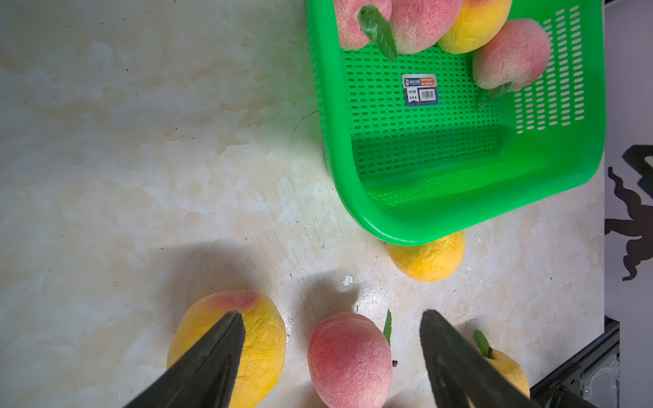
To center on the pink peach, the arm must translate right.
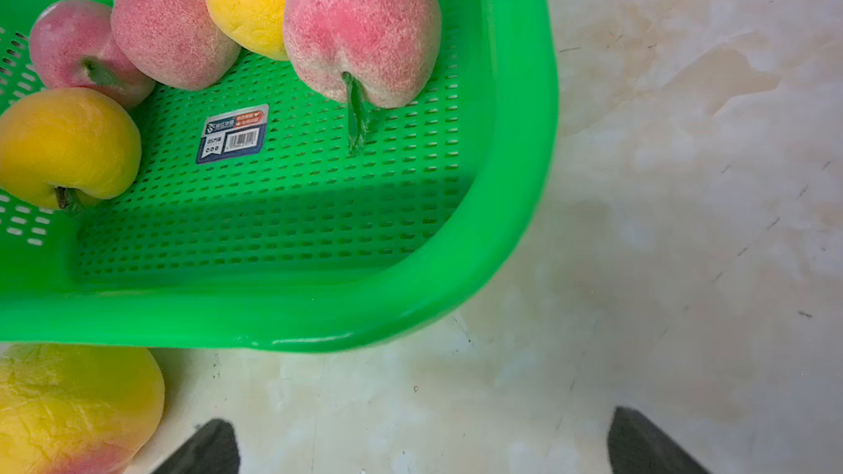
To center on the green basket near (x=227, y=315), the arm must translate left.
